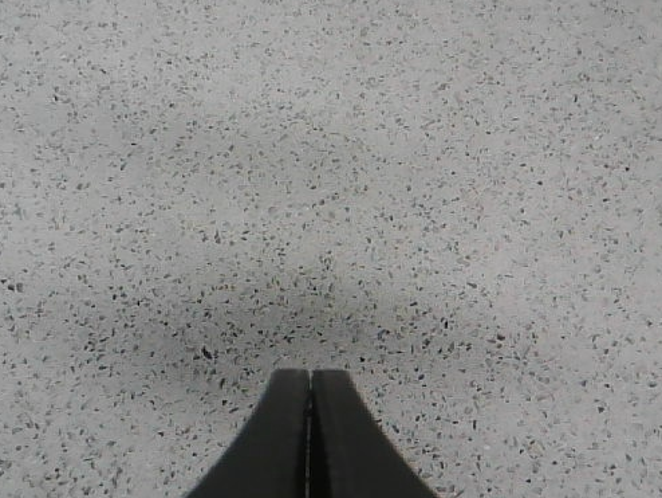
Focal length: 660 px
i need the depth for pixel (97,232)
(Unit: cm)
28.0cm
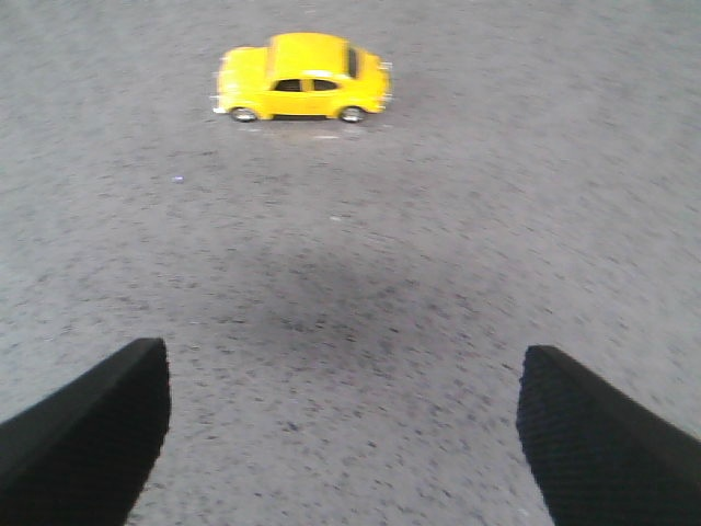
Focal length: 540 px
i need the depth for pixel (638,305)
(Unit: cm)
28.8cm
